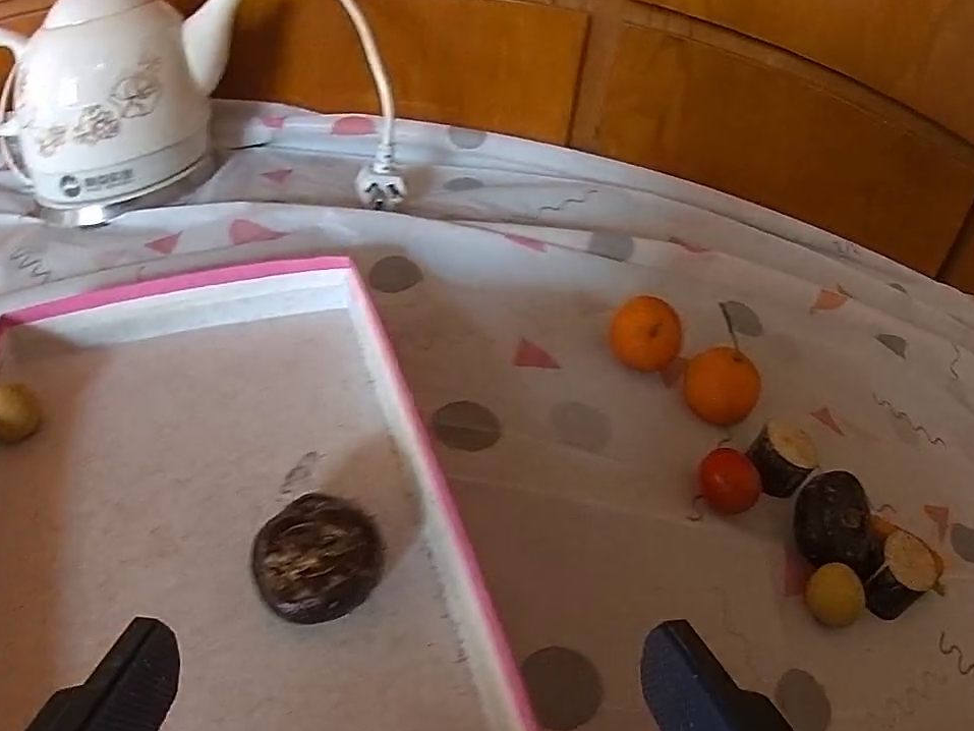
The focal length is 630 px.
- In standard pixel coordinates, does the dark round fruit near x=321, y=554 have a smaller x-coordinate than the small tan fruit near x=9, y=406? Answer in JSON.
- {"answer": "no"}
- Of the two upright gridlines in a rule-of-thirds overlay, which one, right or left, is closer to the round orange near x=643, y=333? Answer in JSON.
- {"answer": "right"}
- Is the strip of image to the left of the dark round fruit near x=321, y=554 narrower than the strip to its right? Answer in JSON.
- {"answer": "yes"}
- If a card slides sideways across the lens and the white electric kettle is still visible after the round orange near x=643, y=333 is hidden, which side did the card come from, right or left? Answer in JSON.
- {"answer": "right"}
